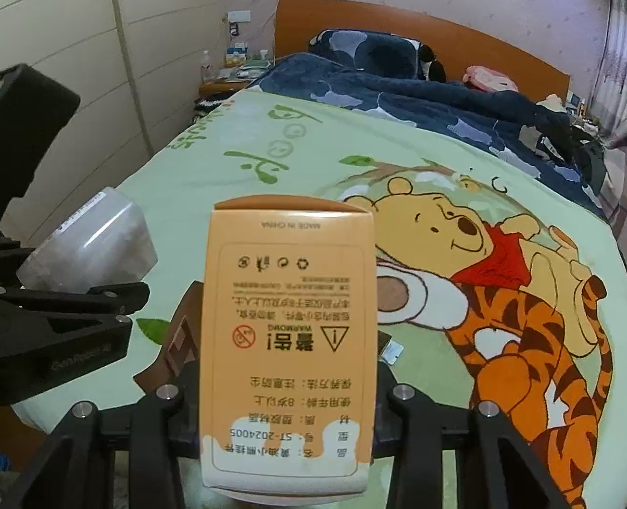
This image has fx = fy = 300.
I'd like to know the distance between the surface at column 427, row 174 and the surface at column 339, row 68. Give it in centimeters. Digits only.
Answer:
101.9
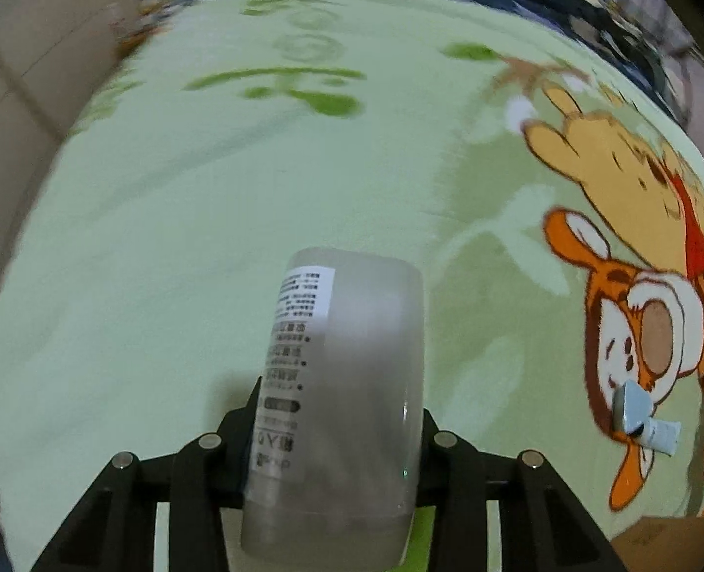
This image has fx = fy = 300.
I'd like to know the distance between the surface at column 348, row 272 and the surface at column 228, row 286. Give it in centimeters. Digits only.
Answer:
11.4
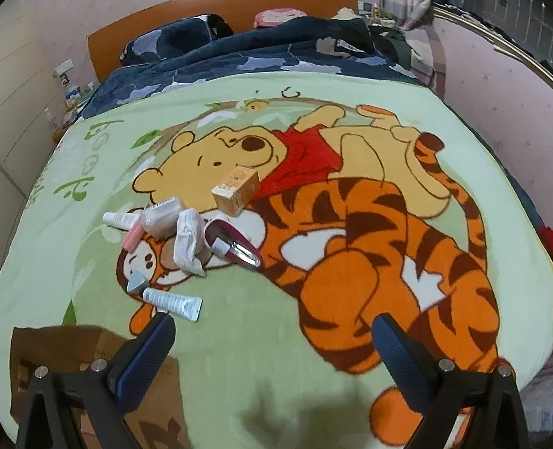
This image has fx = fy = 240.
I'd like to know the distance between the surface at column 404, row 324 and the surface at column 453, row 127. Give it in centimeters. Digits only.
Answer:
70.3
